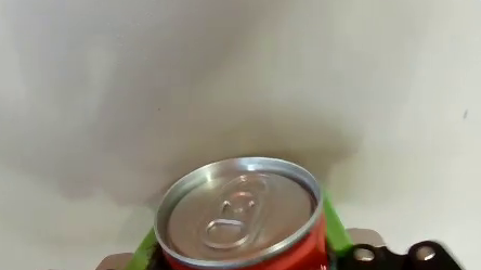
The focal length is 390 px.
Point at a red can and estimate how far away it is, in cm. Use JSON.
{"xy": [241, 228], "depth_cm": 11.3}
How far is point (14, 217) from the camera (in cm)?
14.1
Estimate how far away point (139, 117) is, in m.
0.130
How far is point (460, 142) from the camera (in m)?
0.147
